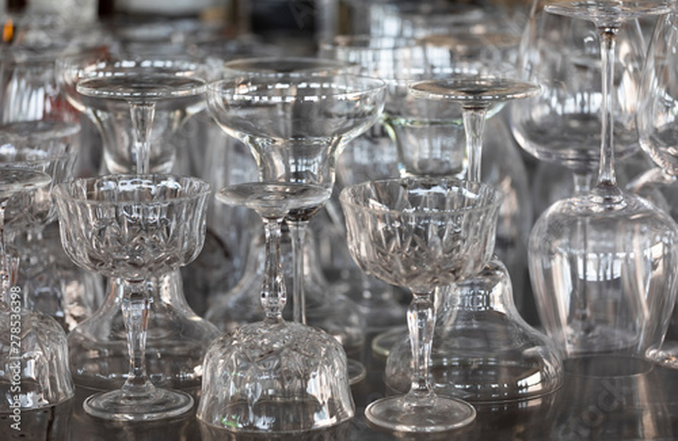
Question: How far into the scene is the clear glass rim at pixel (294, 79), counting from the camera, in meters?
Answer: 1.38 m

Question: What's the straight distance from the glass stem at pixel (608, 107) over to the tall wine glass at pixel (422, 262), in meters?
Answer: 0.21 m

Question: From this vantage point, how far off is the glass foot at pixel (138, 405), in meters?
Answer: 1.24 m

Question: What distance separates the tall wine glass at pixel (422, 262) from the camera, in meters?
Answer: 1.18 m

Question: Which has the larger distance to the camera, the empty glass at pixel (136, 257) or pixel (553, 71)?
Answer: Pixel (553, 71)

